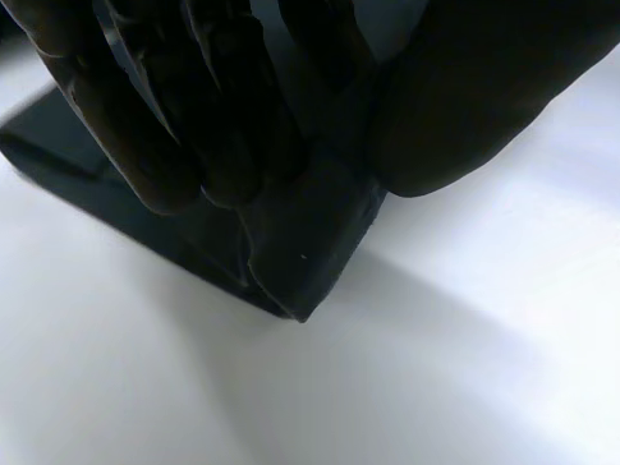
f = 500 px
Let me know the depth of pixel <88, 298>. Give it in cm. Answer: 21.8 cm
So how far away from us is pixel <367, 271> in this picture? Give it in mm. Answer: 186 mm
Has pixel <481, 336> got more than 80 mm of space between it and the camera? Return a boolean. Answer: true
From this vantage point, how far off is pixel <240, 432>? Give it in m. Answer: 0.170 m
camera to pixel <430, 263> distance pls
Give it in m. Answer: 0.182 m
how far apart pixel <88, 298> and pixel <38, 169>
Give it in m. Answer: 0.092 m
